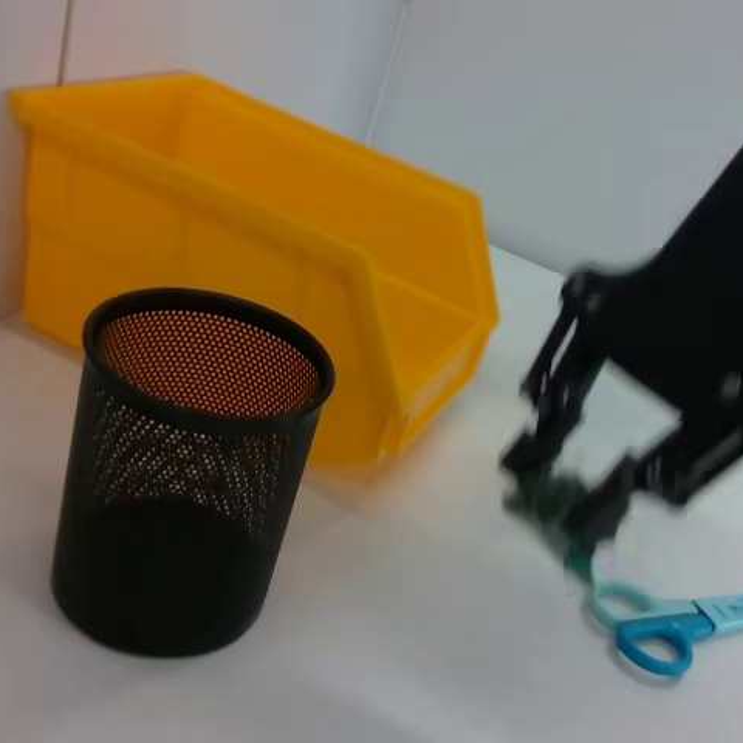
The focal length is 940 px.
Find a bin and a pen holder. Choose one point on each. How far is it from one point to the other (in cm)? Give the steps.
Bin: at (172, 181), depth ~ 40.2 cm
Pen holder: at (203, 393), depth ~ 36.0 cm
Gap across the image ~ 9.2 cm
Depth gap = 40.2 - 36.0 = 4.2 cm
Straight-line distance = sqrt(gap across the image**2 + depth gap**2) = sqrt(9.2**2 + 4.2**2) = 10.1 cm
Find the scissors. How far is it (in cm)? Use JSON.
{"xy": [678, 623], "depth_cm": 41.7}
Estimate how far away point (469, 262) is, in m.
0.503
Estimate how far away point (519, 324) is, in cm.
68.4
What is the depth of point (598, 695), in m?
0.375
